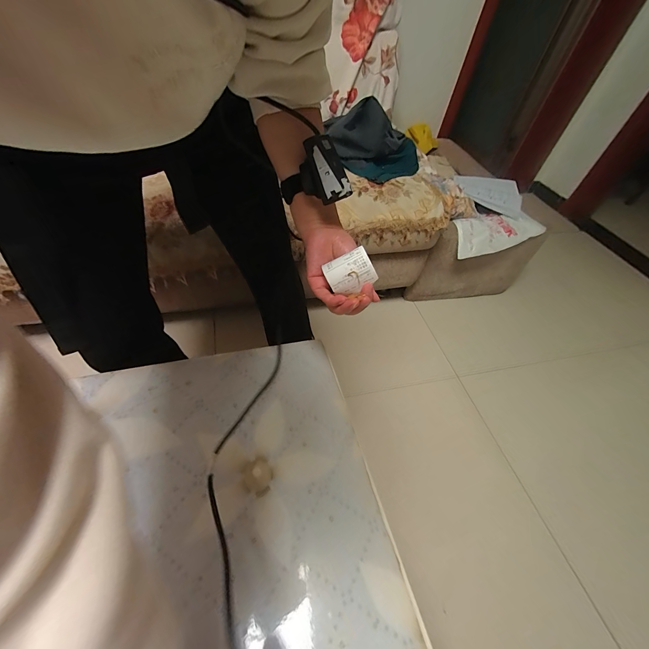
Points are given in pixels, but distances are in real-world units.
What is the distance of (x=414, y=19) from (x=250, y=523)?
6.154 ft

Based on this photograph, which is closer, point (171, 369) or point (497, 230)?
point (171, 369)

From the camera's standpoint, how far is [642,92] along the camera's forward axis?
3.351ft

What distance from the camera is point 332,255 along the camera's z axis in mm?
382

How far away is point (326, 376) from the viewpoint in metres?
0.48

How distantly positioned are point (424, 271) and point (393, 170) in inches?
15.17

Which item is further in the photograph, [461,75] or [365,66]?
[461,75]

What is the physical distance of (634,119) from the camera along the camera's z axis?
3.672ft

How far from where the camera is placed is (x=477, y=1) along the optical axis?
1189 millimetres

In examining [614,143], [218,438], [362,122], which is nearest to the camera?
[218,438]

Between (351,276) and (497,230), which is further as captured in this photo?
(497,230)

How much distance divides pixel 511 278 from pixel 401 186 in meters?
0.70

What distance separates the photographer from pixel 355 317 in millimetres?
1343

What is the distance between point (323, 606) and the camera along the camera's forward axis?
0.992ft

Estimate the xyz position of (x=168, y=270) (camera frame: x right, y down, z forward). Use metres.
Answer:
(-0.412, -0.142, 0.785)

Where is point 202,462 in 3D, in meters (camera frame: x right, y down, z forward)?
(-0.153, 0.173, 0.373)

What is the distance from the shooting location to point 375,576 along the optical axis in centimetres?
32.1

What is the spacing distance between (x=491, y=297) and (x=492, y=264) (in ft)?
2.05

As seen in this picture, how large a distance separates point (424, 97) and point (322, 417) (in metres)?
1.65

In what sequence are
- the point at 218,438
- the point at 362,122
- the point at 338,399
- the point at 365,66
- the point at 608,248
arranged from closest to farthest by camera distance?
the point at 218,438, the point at 338,399, the point at 362,122, the point at 365,66, the point at 608,248

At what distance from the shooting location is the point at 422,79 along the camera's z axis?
4.578 ft

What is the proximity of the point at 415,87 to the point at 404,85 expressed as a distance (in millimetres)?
54

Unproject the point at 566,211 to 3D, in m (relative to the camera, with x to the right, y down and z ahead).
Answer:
(1.514, -0.709, 1.859)
